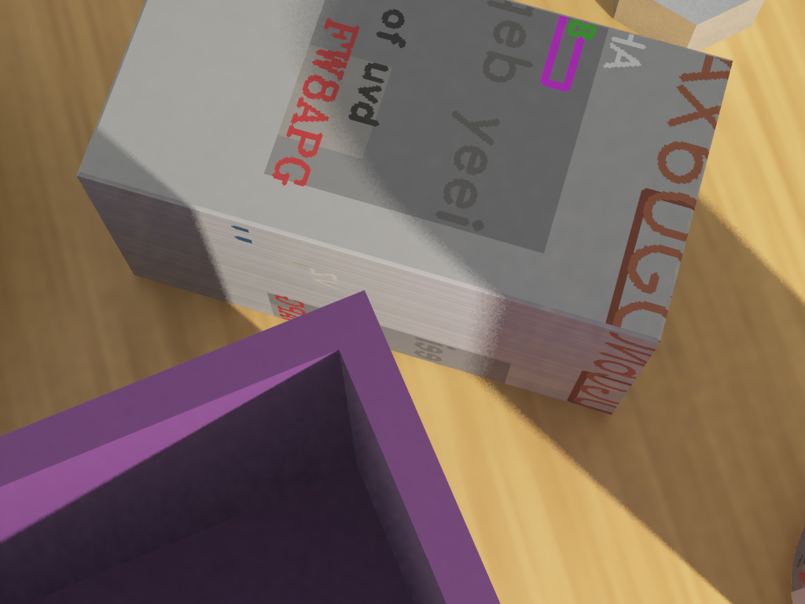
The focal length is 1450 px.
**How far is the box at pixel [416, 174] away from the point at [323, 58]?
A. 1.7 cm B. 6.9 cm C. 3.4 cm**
C. 3.4 cm

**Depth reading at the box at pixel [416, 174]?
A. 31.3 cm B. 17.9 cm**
A. 31.3 cm

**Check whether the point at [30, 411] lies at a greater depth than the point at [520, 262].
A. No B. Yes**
B. Yes

